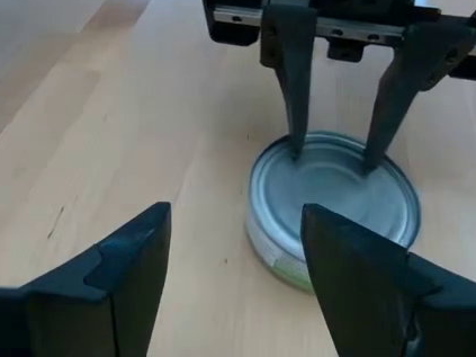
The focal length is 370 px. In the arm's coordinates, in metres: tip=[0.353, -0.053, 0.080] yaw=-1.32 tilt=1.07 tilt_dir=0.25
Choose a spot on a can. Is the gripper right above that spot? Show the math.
Can: pixel (322, 180)
Where the gripper would land: (215, 320)
Gap right in the picture: about 0.065 m
Gap up in the picture: about 0.074 m
Picture right, in the arm's axes = (cos(yaw), sin(yaw)) = (cos(-1.32), sin(-1.32)) = (0.248, -0.969)
Picture up, in the arm's axes = (-sin(yaw), cos(yaw)) = (0.969, 0.248)
Move = gap right * picture right + gap up * picture up = 0.065 * (0.248, -0.969) + 0.074 * (0.969, 0.248) = (0.088, -0.045) m
Goal = tip + move = (0.353, -0.053) + (0.088, -0.045) = (0.441, -0.098) m
Length of the move = sqrt(0.088^2 + (-0.045)^2) = 0.099 m
Lined up (within 0.02 m)? 0.099 >= 0.02, so no
